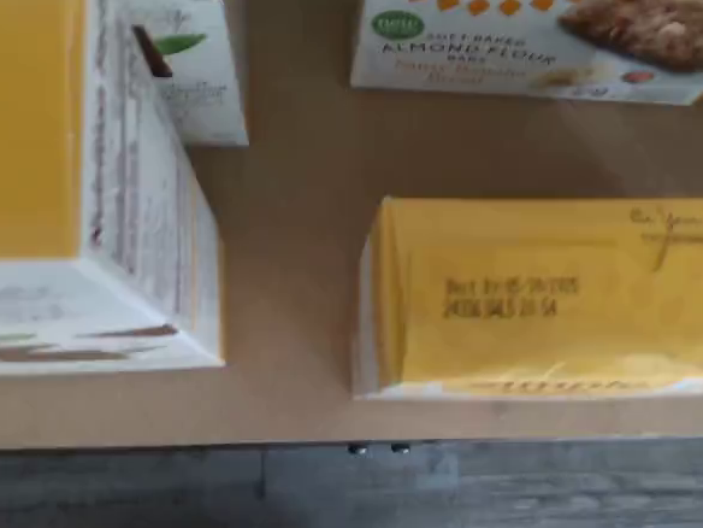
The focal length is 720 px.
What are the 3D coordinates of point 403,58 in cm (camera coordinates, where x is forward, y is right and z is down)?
(29.5, 2.1, -8.3)

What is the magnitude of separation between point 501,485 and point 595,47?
2.664 ft

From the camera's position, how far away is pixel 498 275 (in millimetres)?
166

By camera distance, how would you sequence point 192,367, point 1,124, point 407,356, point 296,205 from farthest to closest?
1. point 296,205
2. point 192,367
3. point 407,356
4. point 1,124

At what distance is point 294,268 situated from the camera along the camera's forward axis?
0.30 meters

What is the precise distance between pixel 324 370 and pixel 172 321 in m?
0.13

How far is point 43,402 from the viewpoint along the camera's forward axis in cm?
28.5

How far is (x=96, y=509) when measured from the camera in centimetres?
95.9

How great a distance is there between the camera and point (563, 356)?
0.16 metres

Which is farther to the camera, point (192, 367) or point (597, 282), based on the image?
point (192, 367)

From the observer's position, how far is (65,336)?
166 mm

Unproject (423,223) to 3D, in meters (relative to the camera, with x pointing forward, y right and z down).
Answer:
(0.170, 0.017, -0.009)

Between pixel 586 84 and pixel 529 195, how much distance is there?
0.176 ft

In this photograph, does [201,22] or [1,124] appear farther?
[201,22]

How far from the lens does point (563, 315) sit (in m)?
0.17

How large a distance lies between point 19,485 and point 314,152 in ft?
2.77

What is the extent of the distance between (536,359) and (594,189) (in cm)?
17.6

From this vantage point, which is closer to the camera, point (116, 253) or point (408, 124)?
point (116, 253)

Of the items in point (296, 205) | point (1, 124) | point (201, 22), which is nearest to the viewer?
point (1, 124)

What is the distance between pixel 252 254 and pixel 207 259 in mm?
59

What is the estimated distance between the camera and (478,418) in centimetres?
29.4

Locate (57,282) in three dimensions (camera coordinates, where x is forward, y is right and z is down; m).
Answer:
(0.112, -0.045, 0.003)

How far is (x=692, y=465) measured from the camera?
3.331ft
